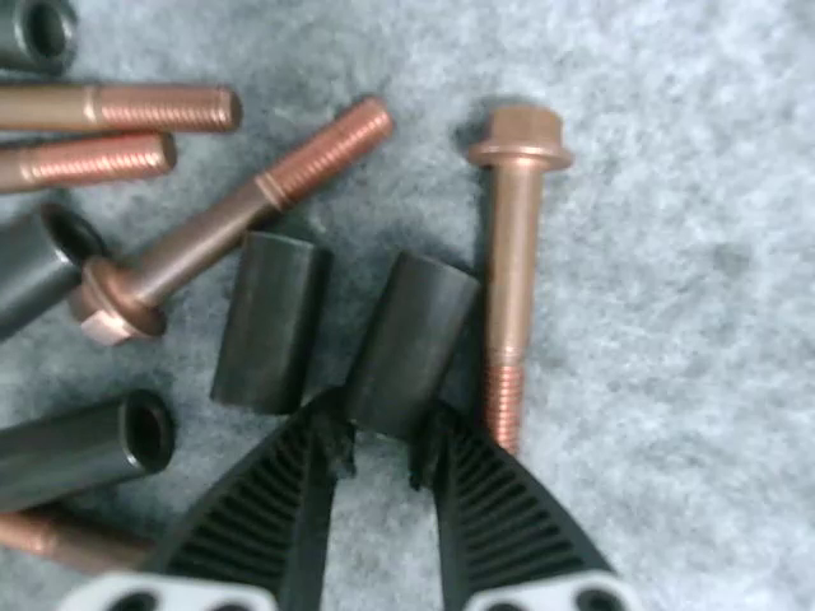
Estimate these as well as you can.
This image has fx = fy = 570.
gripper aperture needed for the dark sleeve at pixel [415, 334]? Approximately 1.6 centimeters.
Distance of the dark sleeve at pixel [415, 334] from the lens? Approximately 10.5 centimeters.
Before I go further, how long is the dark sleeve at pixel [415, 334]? Approximately 3.3 centimeters.
